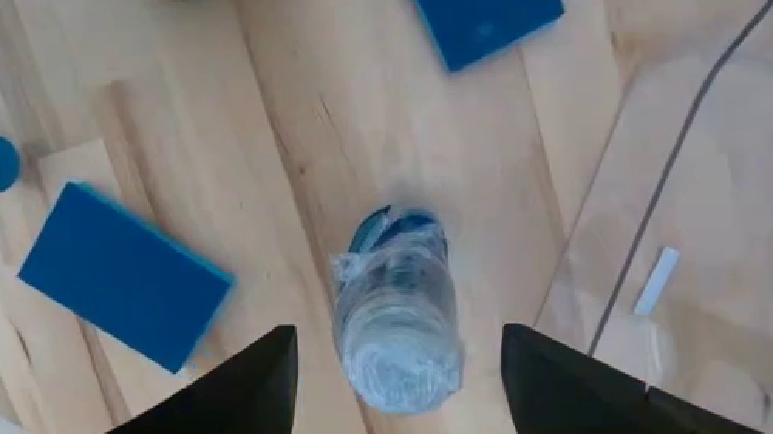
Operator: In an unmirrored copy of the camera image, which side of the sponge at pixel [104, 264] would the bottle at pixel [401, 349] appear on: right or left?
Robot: right
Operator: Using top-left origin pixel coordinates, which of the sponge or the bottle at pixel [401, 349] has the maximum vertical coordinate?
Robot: the bottle
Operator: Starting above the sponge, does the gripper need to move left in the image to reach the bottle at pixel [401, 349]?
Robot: no
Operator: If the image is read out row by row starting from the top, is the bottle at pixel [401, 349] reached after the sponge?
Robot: yes
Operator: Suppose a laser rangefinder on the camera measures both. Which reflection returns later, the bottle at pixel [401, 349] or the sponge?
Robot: the sponge
